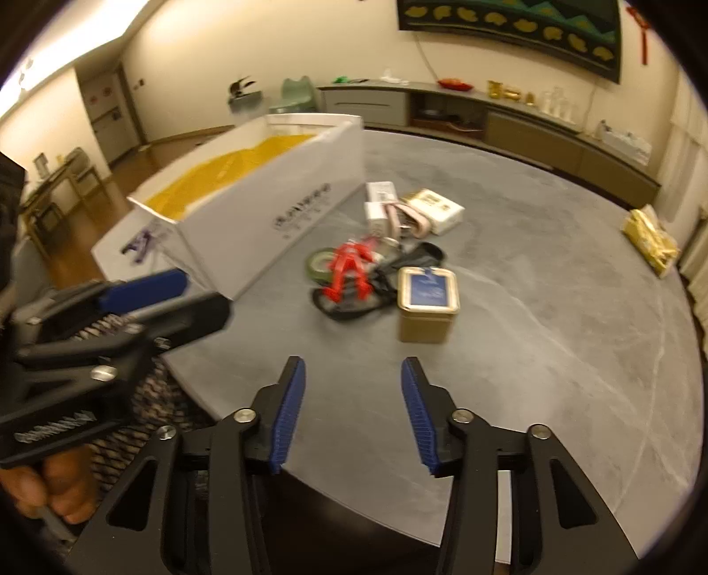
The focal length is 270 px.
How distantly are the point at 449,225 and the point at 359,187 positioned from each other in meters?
0.17

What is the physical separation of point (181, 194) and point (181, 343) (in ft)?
1.31

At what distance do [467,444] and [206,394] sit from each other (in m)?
0.25

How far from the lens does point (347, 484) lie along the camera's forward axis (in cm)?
17.5

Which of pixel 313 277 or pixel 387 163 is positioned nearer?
pixel 313 277

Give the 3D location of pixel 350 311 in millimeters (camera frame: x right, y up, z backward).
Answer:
(0, -19, -261)

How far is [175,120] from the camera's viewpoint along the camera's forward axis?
2802 millimetres

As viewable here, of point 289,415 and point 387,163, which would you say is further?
point 387,163

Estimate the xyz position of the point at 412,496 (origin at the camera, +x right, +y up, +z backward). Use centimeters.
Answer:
(4.8, -15.8, -16.3)

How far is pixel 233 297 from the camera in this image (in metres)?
0.30

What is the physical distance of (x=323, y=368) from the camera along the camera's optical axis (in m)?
0.24

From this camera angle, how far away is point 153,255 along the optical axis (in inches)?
15.54

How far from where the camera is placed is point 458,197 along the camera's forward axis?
0.40m

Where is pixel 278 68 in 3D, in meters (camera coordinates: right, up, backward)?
(-0.621, 1.950, -1.730)

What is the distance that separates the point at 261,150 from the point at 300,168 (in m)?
0.25

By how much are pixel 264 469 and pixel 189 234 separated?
22.2cm

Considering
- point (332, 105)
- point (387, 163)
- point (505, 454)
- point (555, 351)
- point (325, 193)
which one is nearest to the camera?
point (505, 454)

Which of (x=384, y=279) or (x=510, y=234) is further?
(x=510, y=234)

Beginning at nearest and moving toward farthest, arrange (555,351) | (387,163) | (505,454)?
(505,454) → (555,351) → (387,163)

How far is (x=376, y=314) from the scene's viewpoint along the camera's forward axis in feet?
0.90

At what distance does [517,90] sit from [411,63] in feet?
2.37

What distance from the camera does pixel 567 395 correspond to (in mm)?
189

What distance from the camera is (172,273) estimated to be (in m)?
0.14
